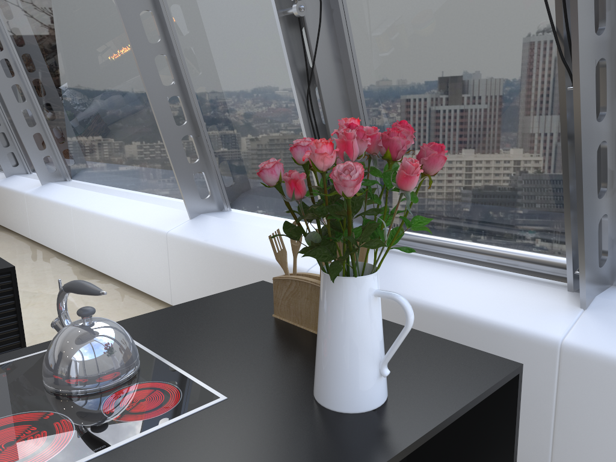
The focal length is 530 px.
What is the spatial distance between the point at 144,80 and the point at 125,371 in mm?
2903

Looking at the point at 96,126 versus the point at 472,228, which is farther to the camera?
the point at 96,126

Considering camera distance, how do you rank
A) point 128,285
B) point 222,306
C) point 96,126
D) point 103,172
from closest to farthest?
point 222,306, point 128,285, point 96,126, point 103,172

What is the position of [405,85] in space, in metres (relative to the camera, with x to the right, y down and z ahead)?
(0.47, -0.70, 2.57)

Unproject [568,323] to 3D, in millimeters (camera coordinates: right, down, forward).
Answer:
(984, 351, 2017)

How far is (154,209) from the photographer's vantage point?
15.1 feet

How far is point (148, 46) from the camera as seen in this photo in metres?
3.70

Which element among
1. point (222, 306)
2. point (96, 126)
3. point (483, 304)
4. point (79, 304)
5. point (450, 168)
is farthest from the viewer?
point (96, 126)

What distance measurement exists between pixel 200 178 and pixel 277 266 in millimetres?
1598

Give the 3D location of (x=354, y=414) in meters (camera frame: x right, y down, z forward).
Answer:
(0.10, 0.38, 1.09)

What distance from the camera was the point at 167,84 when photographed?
410 centimetres

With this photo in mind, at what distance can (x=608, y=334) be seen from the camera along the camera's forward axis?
6.29ft

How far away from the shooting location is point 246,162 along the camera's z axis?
3.81 meters

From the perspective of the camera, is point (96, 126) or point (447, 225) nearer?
point (447, 225)

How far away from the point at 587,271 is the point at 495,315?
38 centimetres

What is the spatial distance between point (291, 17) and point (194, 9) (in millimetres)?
1169

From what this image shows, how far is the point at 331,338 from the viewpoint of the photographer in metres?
1.08

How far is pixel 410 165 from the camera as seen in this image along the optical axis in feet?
3.07

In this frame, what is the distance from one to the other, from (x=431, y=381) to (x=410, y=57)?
172 cm

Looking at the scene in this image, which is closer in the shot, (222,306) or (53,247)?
(222,306)

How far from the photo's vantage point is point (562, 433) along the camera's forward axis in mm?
1990

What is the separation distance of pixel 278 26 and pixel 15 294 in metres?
1.71

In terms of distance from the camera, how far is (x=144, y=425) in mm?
1068
